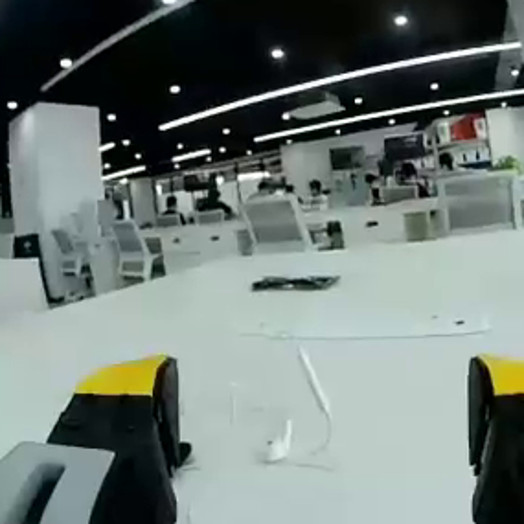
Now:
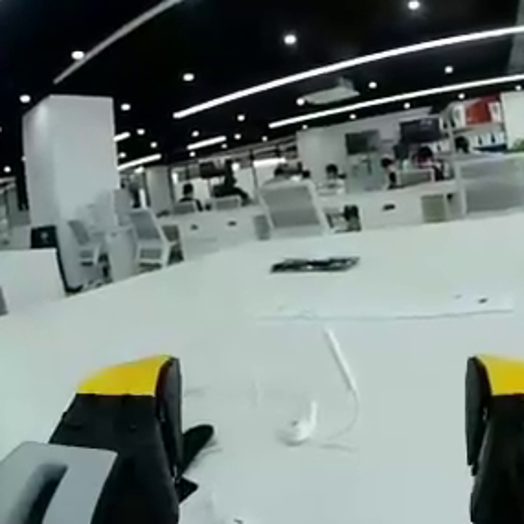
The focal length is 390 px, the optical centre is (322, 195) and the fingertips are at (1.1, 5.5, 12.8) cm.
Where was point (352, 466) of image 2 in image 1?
[332, 482]
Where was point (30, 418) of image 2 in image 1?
[16, 427]
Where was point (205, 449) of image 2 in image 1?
[183, 466]
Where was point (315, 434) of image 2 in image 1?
[290, 454]
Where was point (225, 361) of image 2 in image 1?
[207, 376]
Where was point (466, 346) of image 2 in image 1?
[444, 367]
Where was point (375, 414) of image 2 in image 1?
[354, 433]
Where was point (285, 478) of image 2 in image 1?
[264, 494]
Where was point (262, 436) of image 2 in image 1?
[238, 455]
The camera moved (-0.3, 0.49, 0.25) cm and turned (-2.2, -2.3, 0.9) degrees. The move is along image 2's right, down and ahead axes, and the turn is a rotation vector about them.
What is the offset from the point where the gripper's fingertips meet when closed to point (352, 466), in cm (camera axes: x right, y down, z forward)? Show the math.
In image 1: (332, 482)
Lens distortion: too large to triangulate
Depth ~ 16.0 cm
Right of the camera ~ 1.5 cm
Down from the camera ~ 13.5 cm
Offset = (right, down, depth) - fingertips = (1.5, 13.5, 16.0) - (1.1, 5.5, 12.8) = (0.4, 8.0, 3.2) cm
Would the fingertips close on that exact spot? no
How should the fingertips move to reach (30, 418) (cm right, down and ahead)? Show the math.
In image 1: (16, 427)
Lens distortion: too large to triangulate
Depth ~ 19.1 cm
Right of the camera ~ -21.7 cm
Down from the camera ~ 16.5 cm
Offset = (right, down, depth) - fingertips = (-21.7, 16.5, 19.1) - (1.1, 5.5, 12.8) = (-22.8, 11.0, 6.3) cm
Would the fingertips close on that exact spot? no
